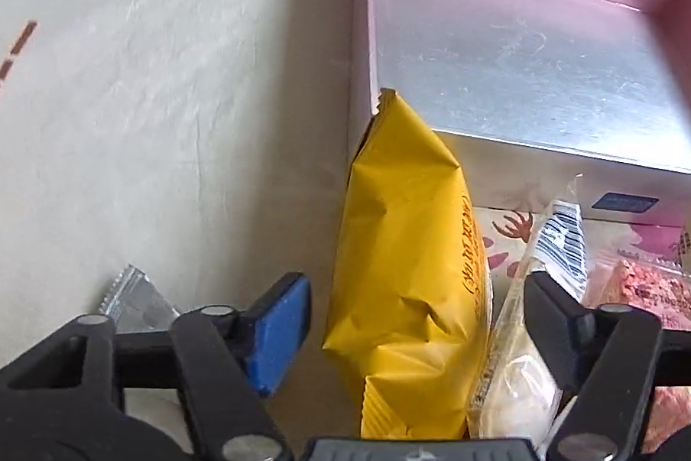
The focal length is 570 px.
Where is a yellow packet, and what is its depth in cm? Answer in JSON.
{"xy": [407, 326], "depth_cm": 13.2}
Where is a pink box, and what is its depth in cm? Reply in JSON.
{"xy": [552, 53], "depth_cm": 33.0}
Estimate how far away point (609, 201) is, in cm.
24.2
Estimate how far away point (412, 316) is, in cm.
13.5
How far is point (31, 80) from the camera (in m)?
0.21
